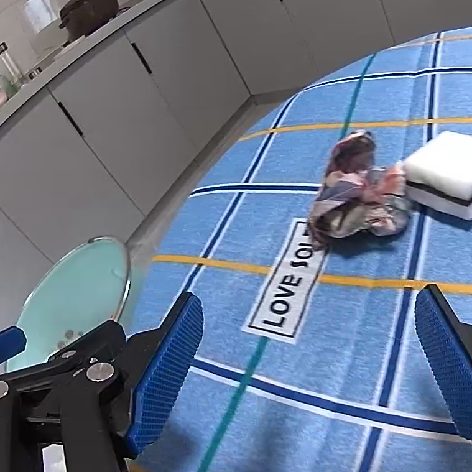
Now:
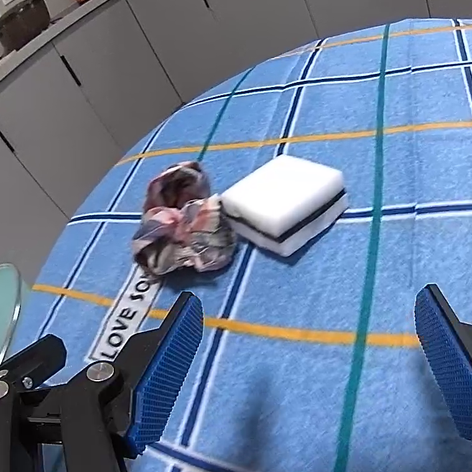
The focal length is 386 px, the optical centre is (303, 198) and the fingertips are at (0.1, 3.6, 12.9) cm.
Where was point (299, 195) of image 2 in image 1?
out of view
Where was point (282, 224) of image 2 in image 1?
[471, 189]
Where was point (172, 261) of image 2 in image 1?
[360, 223]
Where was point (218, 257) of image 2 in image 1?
[400, 221]
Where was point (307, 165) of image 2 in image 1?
out of view
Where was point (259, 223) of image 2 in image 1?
[447, 188]
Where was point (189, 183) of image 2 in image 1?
[359, 152]
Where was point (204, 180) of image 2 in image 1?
[372, 150]
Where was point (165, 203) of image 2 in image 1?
[339, 169]
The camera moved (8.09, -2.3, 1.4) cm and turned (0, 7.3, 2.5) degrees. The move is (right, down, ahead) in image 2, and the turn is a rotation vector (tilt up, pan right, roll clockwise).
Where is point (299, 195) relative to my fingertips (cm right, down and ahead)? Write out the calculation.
In image 1: out of view, so can't triangulate
Depth by eye ≈ 21.3 cm
Right of the camera = (x - centre x) × depth / focal length = (299 - 303) × 21.3 / 386 = -0.2 cm
Down from the camera = (y - centre y) × depth / focal length = (195 - 198) × 21.3 / 386 = -0.2 cm
From the fingertips = (right, down, depth) - fingertips = (-0.2, -0.2, 21.3) - (0.1, 3.6, 12.9) = (-0.3, -3.8, 8.4) cm
Between the fingers? no
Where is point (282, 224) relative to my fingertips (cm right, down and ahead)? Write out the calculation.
In image 1: (471, 189)
Lens distortion: too large to triangulate
Depth by eye ≈ 20.5 cm
Right of the camera = (x - centre x) × depth / focal length = (282 - 303) × 20.5 / 386 = -1.1 cm
Down from the camera = (y - centre y) × depth / focal length = (224 - 198) × 20.5 / 386 = 1.4 cm
From the fingertips = (right, down, depth) - fingertips = (-1.1, 1.4, 20.5) - (0.1, 3.6, 12.9) = (-1.2, -2.2, 7.6) cm
Between the fingers? no
